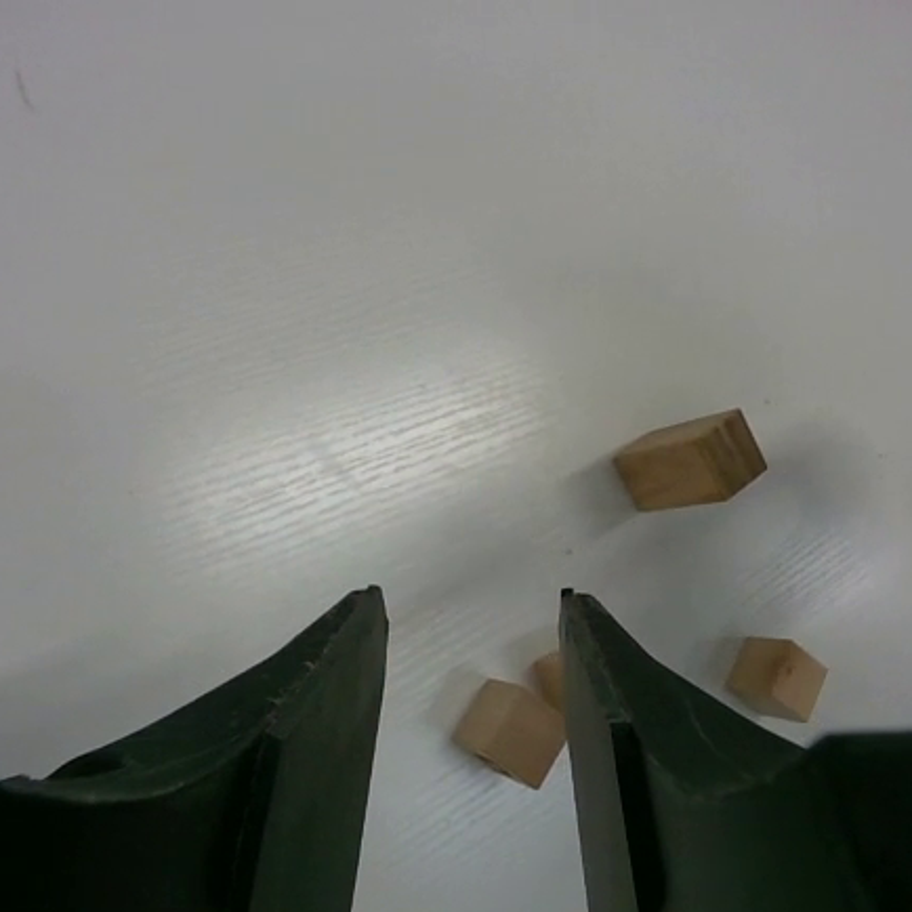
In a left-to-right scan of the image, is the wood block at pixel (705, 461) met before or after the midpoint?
after

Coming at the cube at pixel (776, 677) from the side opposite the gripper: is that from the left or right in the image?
right

